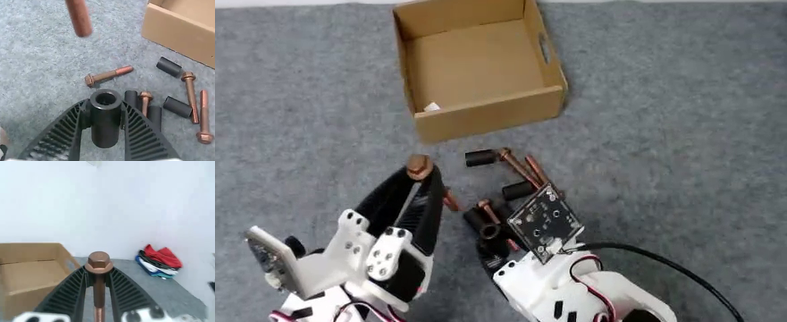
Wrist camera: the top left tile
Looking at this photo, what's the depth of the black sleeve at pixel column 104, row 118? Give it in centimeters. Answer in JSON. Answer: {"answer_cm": 11.9}
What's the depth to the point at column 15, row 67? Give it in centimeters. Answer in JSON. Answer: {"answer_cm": 29.9}
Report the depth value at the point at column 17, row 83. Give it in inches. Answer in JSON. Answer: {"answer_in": 11.2}
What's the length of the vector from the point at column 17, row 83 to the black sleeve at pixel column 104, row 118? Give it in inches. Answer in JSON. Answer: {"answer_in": 8.3}
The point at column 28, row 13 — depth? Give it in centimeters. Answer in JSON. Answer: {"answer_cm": 35.9}
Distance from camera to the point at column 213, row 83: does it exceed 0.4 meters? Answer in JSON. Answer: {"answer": false}
